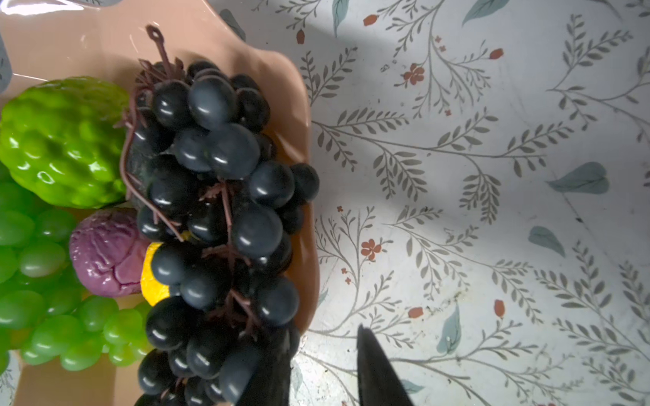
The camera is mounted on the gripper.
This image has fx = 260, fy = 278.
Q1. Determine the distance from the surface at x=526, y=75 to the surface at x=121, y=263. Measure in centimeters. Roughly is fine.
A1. 26

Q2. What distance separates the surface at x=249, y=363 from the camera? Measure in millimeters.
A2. 91

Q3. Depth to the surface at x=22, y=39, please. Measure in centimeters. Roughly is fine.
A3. 15

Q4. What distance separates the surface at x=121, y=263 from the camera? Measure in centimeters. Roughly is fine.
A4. 14

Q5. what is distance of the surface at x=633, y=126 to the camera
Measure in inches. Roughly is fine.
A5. 6

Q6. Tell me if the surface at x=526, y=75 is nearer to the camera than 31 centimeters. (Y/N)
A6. Y

